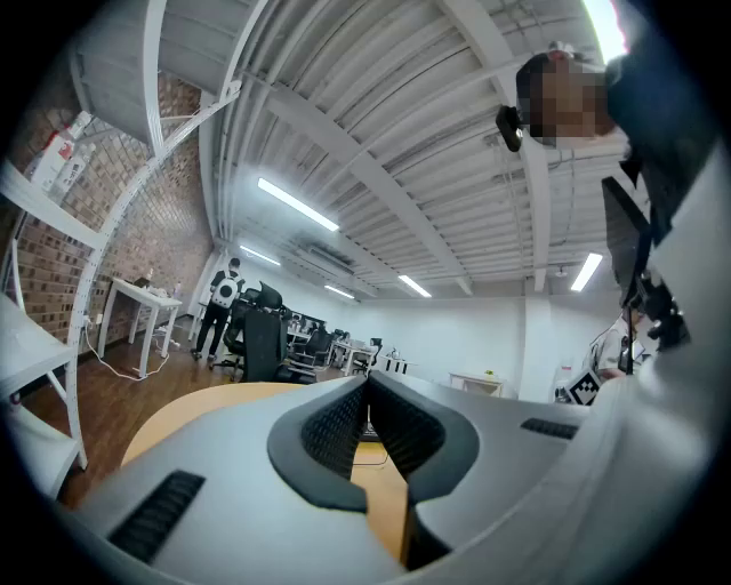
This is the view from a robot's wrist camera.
Input: Please report the distance between the lens and pixel (459, 310).
Output: It's roughly 12.5 feet from the lens.
Input: In the actual world, pixel (356, 208) is how far from pixel (424, 239)?
Output: Estimated: 3.7 feet.
Input: how far pixel (386, 193) from pixel (262, 360)
Output: My estimate is 6.9 feet.
Input: From this vantage point, how far off is pixel (424, 239)?
Output: 8.1 feet.
Input: Could you estimate how far pixel (369, 261) is from the camera?
Output: It's roughly 12.2 feet from the lens.
